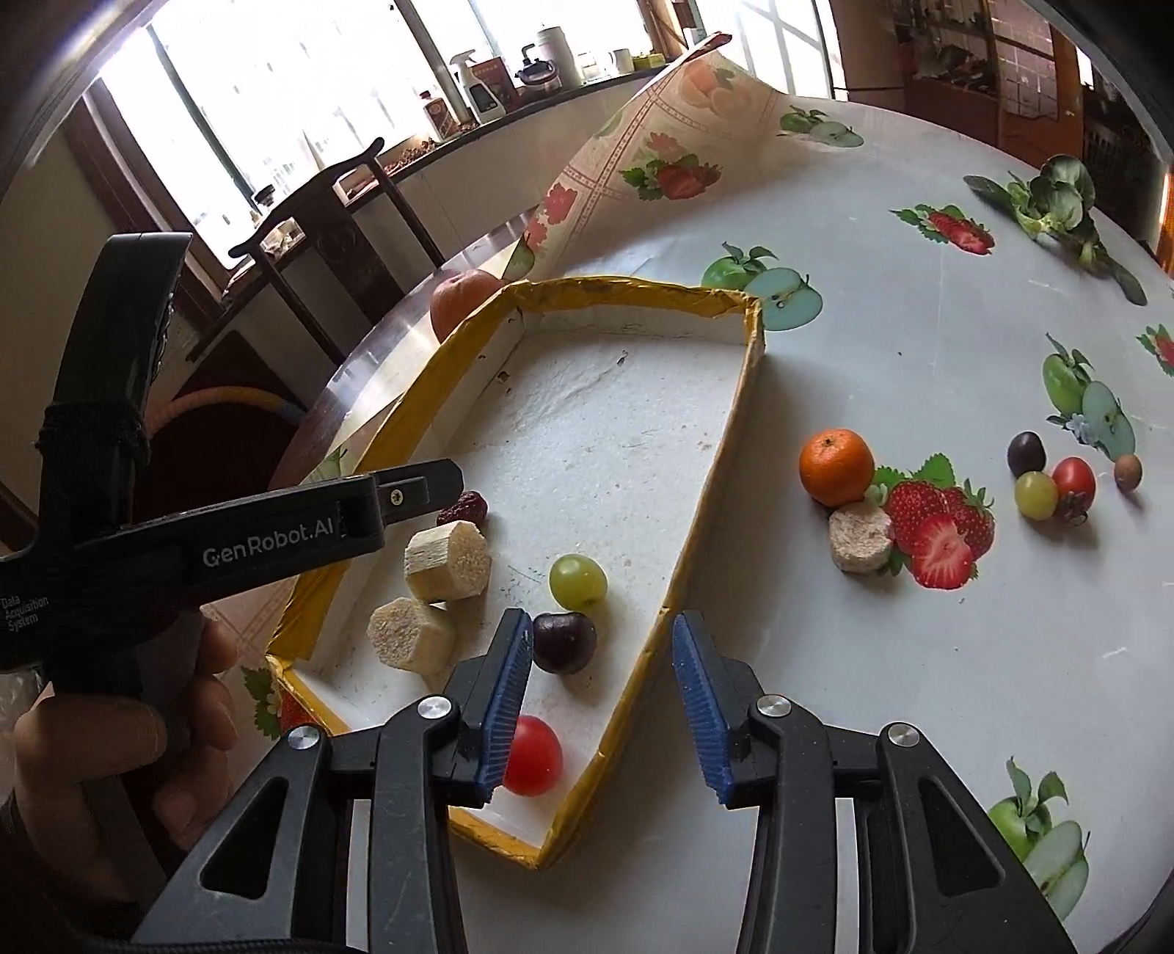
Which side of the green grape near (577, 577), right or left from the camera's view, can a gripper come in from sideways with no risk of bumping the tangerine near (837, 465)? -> left
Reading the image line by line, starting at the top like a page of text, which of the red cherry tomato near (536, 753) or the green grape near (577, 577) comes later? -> the red cherry tomato
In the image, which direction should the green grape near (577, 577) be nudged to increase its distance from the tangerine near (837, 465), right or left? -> left
